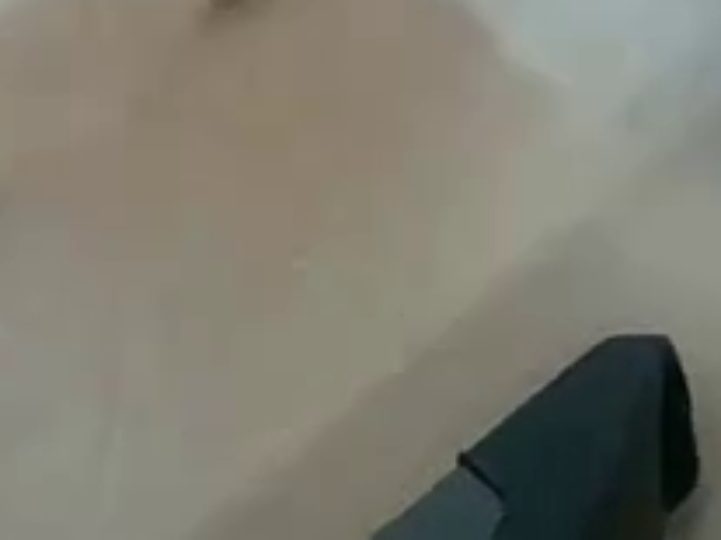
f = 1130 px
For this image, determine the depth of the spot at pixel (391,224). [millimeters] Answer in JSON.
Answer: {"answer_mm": 96}
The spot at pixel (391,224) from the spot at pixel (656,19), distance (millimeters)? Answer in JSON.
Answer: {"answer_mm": 29}
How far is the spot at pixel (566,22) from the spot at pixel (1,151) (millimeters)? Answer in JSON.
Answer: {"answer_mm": 46}
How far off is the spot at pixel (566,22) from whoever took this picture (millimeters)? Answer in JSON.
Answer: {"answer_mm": 95}
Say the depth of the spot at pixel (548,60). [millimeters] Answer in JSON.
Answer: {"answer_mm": 96}
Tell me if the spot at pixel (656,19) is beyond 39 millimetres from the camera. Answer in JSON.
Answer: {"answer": true}
